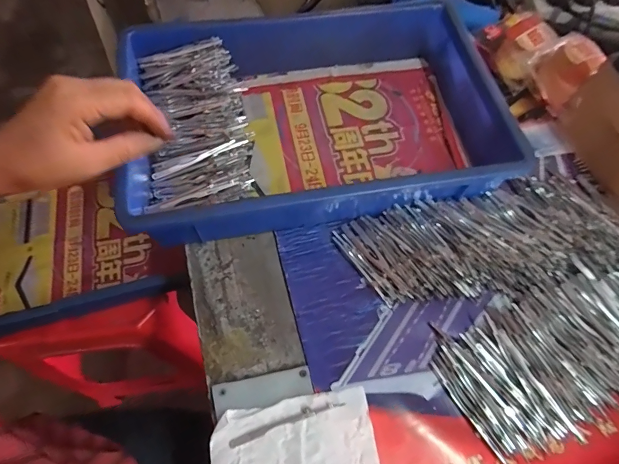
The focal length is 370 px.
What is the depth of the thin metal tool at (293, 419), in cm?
33.8
